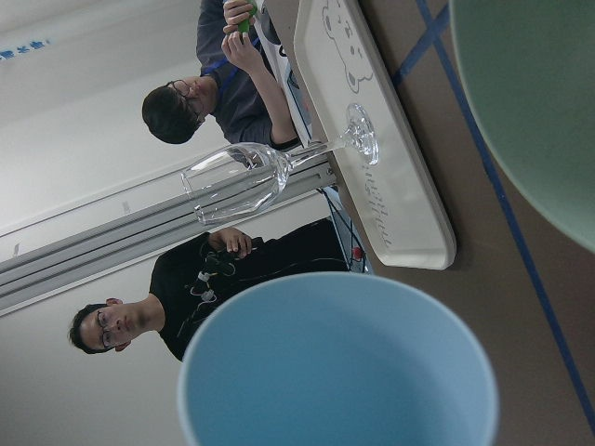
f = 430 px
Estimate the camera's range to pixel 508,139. I'd say 6.6 in.
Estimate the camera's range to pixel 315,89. I'd say 22.3 in.
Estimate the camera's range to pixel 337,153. I'd say 22.1 in.
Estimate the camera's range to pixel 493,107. I'd say 6.6 in.
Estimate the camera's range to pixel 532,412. I'd say 13.7 in.
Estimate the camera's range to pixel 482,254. I'd say 12.9 in.
